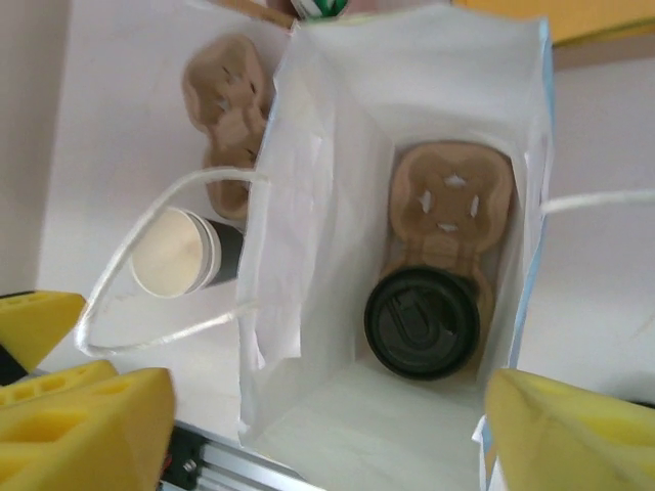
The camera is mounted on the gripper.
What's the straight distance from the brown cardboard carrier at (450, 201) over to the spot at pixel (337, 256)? 16.7 centimeters
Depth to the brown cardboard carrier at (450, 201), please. 40.6 centimeters
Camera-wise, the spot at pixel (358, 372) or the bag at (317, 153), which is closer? The bag at (317, 153)
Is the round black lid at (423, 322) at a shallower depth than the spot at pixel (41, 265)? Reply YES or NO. YES
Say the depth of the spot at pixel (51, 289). 62.2 centimeters
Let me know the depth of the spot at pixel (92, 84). 60.4 centimeters
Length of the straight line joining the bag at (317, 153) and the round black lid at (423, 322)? 14.9 centimeters
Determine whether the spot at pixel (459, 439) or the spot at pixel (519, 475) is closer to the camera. The spot at pixel (519, 475)
